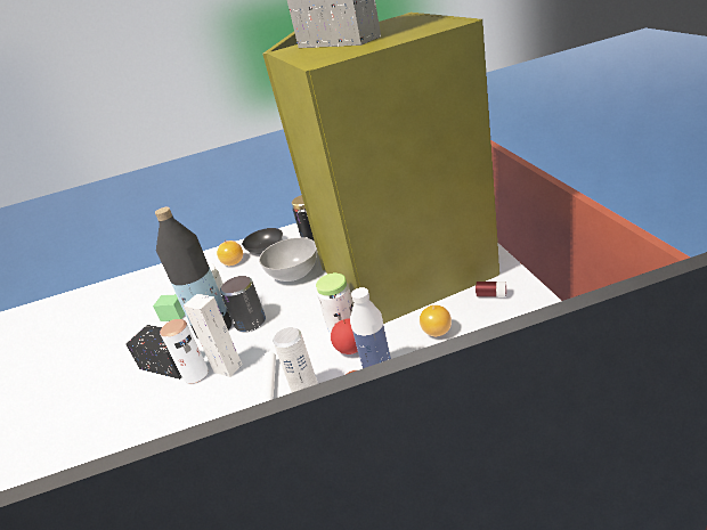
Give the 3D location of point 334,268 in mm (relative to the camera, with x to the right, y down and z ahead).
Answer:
(-43, 8, 1232)

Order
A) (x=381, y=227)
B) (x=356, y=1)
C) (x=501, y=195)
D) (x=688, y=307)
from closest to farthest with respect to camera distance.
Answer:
(x=688, y=307) → (x=356, y=1) → (x=381, y=227) → (x=501, y=195)

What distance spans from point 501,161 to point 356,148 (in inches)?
27.32

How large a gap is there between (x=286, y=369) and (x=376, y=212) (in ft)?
1.098

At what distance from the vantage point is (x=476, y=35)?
0.932 metres

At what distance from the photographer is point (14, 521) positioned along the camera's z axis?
0.500 m

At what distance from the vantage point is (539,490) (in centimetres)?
69.6

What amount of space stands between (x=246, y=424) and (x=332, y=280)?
0.592 meters

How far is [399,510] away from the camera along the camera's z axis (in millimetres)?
640

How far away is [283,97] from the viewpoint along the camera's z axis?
1081mm

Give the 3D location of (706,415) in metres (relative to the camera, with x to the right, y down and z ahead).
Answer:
(0.469, 0.200, 0.711)

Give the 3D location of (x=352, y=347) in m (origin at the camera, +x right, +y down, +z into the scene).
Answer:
(-0.001, 0.160, 1.045)

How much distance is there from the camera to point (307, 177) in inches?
45.13

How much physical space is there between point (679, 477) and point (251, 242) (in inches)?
45.46

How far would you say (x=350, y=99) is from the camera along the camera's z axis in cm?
89.9

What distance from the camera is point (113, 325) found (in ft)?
4.435

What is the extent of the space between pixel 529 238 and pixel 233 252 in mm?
809

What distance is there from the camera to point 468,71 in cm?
95.5

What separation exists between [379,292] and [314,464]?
56.2 cm

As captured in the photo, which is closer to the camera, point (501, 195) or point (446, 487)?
point (446, 487)

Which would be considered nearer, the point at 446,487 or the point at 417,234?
the point at 446,487

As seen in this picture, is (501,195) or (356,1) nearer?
(356,1)

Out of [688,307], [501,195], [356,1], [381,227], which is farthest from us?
[501,195]
